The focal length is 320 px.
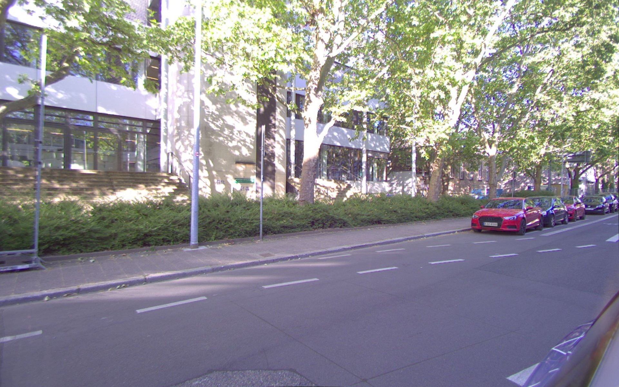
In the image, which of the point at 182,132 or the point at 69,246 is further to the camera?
the point at 182,132

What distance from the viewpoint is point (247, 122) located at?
1818 centimetres

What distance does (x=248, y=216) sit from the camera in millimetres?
9587

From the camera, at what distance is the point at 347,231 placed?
11298mm

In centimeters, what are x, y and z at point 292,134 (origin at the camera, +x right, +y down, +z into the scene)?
(-83, -357, 2145)

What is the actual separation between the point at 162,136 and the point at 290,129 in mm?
8327

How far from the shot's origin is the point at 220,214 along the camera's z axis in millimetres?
9153

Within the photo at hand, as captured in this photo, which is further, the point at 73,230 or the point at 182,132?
the point at 182,132

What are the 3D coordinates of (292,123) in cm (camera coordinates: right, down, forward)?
(-83, -428, 2145)

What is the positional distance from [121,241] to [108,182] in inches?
310

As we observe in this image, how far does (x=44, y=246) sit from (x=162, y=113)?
440 inches

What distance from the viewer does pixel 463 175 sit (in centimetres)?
5234

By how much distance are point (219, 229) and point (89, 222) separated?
302cm

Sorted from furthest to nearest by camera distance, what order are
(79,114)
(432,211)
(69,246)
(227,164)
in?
(79,114) → (227,164) → (432,211) → (69,246)

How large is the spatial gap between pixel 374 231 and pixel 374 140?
75.0 feet

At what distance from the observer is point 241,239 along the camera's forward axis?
9.02 metres

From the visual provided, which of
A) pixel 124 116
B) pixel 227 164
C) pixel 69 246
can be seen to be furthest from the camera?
pixel 124 116

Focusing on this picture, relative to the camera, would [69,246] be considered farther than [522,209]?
No

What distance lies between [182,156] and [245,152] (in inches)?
132

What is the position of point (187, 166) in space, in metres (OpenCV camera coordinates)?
(-6.09, -1.16, 16.51)

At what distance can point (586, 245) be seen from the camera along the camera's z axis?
363 inches

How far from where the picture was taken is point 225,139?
1732 centimetres

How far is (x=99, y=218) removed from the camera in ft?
25.9
